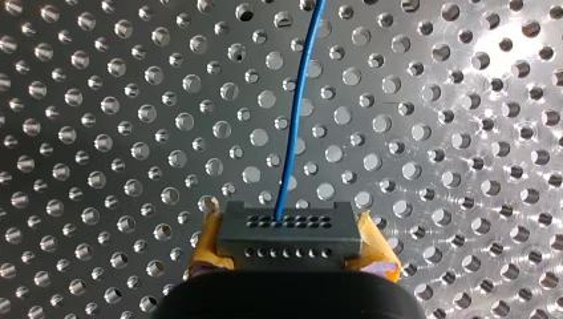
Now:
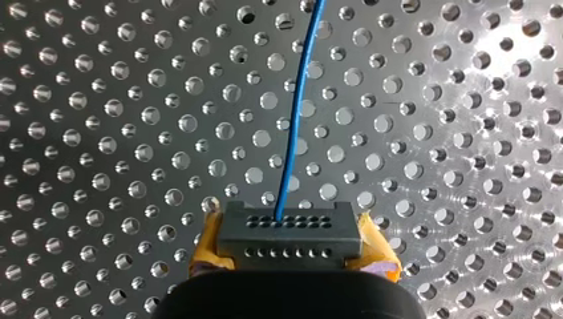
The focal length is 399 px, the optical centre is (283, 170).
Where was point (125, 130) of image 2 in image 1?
[121, 128]
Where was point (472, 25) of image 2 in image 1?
[471, 26]
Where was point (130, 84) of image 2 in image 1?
[127, 81]
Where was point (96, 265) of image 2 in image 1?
[91, 263]
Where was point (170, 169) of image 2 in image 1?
[167, 167]
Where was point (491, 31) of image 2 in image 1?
[491, 31]
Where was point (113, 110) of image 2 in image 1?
[109, 108]
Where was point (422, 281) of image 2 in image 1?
[419, 281]
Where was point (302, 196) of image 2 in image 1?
[299, 195]
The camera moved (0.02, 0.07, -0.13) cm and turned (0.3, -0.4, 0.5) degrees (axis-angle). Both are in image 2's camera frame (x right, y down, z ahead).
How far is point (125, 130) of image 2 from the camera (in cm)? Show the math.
Match in image 1: (121, 128)
Lens distortion: small
With the camera's turn undone = (121, 128) rotated by (-0.3, 0.4, -0.5) degrees = (124, 132)
Parallax in y = 132 − 130 = 2 px, too small to triangulate
Depth ≈ 21.4 cm
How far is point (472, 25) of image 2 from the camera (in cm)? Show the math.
Match in image 1: (471, 26)
Lens distortion: small
With the camera's turn undone = (471, 26) rotated by (-0.3, 0.4, -0.5) degrees = (473, 26)
Parallax in x = 473 − 472 = 1 px, too small to triangulate
Depth ≈ 20.0 cm
